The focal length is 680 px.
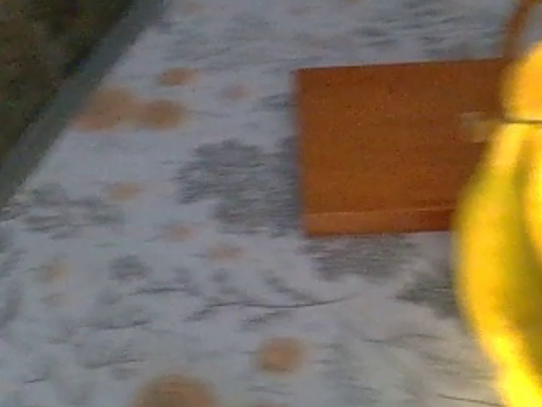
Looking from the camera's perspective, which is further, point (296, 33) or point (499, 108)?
point (296, 33)

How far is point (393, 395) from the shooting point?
0.294 meters

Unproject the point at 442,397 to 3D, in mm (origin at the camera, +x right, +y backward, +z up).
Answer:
(74, -293, -84)

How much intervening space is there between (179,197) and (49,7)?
0.699 feet

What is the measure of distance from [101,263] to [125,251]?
14 millimetres

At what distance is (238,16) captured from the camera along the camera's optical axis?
19.60 inches

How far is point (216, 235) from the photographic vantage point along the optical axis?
36.0 centimetres

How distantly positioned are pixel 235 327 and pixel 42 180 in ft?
0.516

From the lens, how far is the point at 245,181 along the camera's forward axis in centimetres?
38.6

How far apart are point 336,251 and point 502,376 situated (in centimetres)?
10.6

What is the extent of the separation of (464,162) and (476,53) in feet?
0.408

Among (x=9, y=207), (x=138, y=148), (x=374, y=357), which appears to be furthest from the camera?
(x=138, y=148)

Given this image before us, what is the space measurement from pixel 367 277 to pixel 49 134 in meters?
0.227

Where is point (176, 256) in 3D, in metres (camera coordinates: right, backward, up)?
(-0.050, -0.352, -0.028)

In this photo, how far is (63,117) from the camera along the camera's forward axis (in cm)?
44.3

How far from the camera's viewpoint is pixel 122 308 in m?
0.331

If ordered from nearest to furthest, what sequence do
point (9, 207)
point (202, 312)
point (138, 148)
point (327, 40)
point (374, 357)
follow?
1. point (374, 357)
2. point (202, 312)
3. point (9, 207)
4. point (138, 148)
5. point (327, 40)

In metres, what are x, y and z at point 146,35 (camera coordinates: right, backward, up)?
(-0.090, -0.489, 0.120)

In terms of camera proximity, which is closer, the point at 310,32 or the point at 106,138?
the point at 106,138

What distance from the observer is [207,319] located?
1.065 ft

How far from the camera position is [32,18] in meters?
0.479

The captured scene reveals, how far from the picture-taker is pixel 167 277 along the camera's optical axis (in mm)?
343

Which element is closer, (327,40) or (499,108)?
(499,108)
